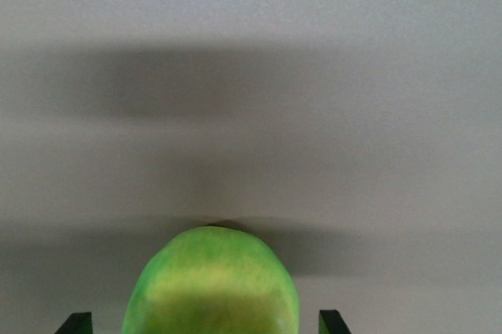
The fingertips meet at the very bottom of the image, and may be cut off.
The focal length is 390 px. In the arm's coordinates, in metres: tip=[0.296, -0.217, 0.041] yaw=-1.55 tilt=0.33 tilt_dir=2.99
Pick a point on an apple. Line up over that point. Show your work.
Apple: at (211, 320)
Going straight down, the gripper lands at: (206, 318)
Gap right in the image ≈ 0.004 m
Gap up in the image ≈ 0.010 m
Image right, in the arm's axes = (cos(yaw), sin(yaw)) = (cos(-1.55), sin(-1.55)) = (0.021, -1.000)
Image up, in the arm's axes = (-sin(yaw), cos(yaw)) = (1.000, 0.021)
Move = gap right · image right + gap up · image up = 0.004 · (0.021, -1.000) + 0.010 · (1.000, 0.021) = (0.010, -0.004) m
Goal = tip + move = (0.296, -0.217) + (0.010, -0.004) = (0.306, -0.221) m
Distance to move = √(0.010² + (-0.004)²) = 0.011 m
Lined up before moving (within 0.02 m)? 0.011 < 0.02, so yes
